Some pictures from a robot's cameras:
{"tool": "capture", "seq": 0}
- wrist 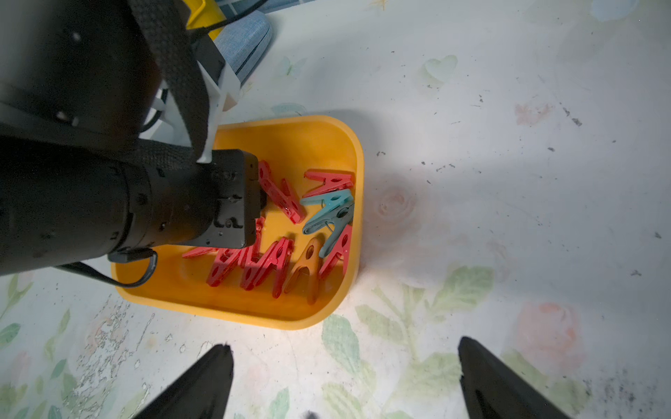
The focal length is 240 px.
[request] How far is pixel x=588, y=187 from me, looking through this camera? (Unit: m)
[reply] 0.197 m
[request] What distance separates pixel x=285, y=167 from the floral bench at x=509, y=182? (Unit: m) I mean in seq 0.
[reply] 0.227 m
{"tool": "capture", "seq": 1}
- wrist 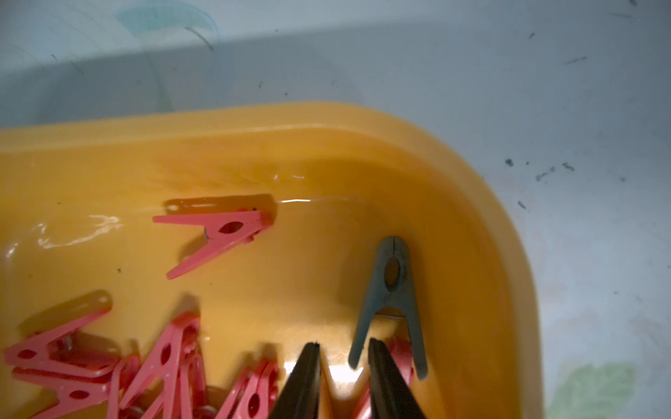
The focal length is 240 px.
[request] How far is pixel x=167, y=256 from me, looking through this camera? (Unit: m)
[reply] 0.122 m
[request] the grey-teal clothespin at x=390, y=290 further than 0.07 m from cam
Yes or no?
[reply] Yes
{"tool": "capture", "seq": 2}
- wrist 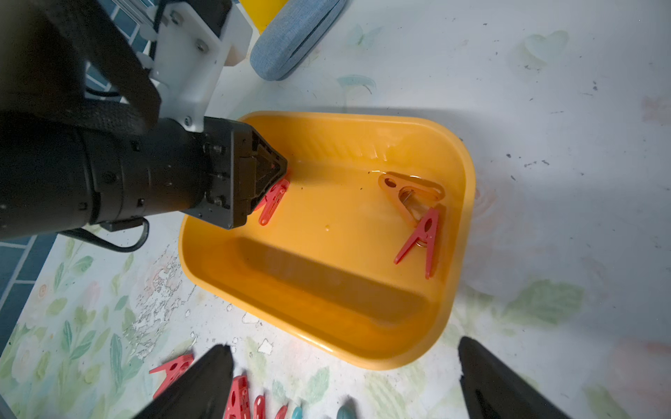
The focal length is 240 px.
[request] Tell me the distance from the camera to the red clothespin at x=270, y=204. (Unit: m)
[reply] 0.275 m
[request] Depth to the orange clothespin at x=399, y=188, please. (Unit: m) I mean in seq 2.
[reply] 0.223 m
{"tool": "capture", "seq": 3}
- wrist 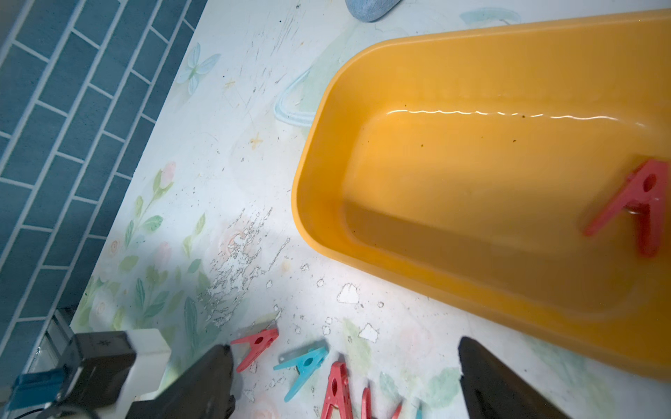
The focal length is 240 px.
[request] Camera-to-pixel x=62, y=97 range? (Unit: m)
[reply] 0.397 m
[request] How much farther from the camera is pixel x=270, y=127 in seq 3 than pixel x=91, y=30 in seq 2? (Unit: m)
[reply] 0.244 m
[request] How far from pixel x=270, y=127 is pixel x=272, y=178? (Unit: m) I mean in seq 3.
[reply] 0.073 m
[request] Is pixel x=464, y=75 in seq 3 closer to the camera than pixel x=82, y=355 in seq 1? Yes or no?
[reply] No
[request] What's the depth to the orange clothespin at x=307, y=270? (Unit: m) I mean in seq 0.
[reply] 0.236 m
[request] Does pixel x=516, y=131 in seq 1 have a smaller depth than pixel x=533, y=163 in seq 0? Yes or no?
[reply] Yes
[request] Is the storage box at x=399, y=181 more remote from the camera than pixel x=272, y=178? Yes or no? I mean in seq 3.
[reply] No
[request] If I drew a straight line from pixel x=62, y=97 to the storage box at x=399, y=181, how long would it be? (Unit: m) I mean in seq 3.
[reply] 0.572 m
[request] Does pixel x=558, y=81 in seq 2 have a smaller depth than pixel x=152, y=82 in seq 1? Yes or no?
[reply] No
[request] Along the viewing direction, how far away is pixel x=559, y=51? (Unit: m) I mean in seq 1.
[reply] 0.112 m
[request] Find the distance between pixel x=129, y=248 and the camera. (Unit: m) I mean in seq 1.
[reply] 0.124 m
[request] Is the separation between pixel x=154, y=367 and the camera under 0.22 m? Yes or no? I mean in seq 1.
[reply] Yes
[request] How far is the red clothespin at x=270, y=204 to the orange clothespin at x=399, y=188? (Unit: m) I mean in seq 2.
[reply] 0.146 m
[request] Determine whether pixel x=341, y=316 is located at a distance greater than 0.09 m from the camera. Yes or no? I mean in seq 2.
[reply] Yes
